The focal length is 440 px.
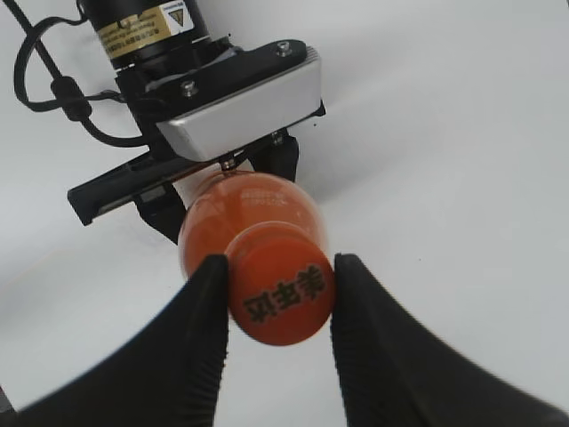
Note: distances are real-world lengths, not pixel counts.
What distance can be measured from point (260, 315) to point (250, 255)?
0.015 m

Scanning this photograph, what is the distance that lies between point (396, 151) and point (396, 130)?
17 millimetres

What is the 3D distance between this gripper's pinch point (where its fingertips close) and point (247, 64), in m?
0.101

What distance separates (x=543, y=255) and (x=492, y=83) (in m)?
0.157

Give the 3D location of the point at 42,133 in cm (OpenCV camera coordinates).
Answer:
(-17.7, -4.7, 31.7)

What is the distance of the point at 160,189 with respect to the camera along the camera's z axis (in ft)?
0.752

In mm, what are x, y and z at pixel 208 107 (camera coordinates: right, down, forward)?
(-31, -36, 169)

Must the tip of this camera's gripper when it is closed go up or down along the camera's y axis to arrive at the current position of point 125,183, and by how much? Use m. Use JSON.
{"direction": "up", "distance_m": 0.034}

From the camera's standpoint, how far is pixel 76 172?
323 millimetres

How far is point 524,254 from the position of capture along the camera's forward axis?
38.3 cm

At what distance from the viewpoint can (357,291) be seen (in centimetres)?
9.6

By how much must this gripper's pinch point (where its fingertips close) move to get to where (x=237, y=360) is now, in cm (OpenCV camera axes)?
(-3.9, 10.3, 23.0)

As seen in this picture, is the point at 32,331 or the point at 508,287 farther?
the point at 508,287

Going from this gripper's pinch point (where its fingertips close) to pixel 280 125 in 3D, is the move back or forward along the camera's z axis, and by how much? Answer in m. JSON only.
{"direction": "forward", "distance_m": 0.070}

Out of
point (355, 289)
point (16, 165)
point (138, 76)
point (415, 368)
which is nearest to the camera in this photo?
point (415, 368)

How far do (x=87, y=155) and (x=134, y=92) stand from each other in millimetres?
135

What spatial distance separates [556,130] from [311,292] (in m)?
0.362

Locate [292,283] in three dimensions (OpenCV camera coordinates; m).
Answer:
(0.001, 0.021, 0.109)

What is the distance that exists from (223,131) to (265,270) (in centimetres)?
8.6

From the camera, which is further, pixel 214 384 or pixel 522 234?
pixel 522 234

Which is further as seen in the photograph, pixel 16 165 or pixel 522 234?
pixel 522 234

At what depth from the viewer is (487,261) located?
1.241 ft

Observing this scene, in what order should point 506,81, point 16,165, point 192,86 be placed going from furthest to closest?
point 506,81
point 16,165
point 192,86

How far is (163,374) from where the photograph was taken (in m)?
0.068

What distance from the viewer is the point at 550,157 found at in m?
0.381

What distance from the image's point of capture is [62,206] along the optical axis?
1.059 ft

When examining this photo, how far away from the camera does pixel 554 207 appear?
38.4cm
